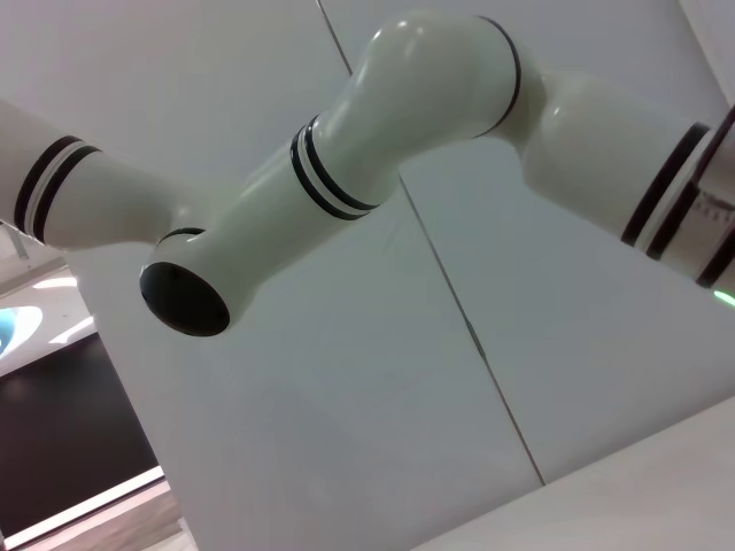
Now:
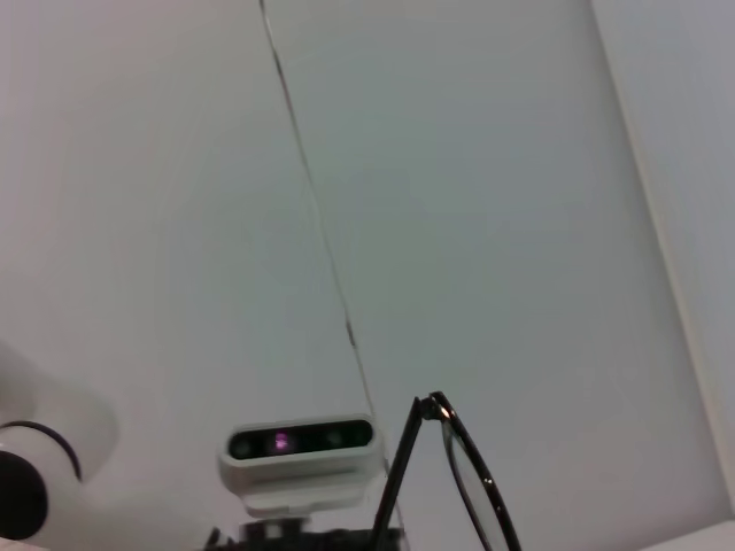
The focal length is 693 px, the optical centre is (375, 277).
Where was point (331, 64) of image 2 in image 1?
out of view
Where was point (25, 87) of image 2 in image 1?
[69, 41]
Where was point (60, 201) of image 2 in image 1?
[121, 145]
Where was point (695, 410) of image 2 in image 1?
out of view
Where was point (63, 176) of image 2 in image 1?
[120, 120]
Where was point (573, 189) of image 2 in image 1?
[621, 42]
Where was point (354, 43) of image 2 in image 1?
out of view
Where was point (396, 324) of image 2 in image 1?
[463, 209]
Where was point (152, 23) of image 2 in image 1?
out of view
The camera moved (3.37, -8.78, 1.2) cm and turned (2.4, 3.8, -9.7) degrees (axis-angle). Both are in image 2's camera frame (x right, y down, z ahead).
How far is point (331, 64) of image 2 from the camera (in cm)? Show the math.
Match in image 1: out of view, so can't triangulate
Depth ≈ 82.2 cm
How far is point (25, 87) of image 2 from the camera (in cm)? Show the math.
Match in image 1: (69, 41)
Lens distortion: small
Without the rotation = (69, 41) rotated by (-2.4, -3.8, 9.7) degrees = (61, 14)
Disparity in y = 14 - 87 = -73 px
Pixels from centre = 14 - 277 = -263 px
Depth = (focal length · move down - pixels from centre · move ahead) / disparity = (693 · (-8.78) - (-263) · 1.2) / (-73) = (-6084.54 - (-315.6)) / (-73) = -5768.94 / (-73) = 79.0 cm
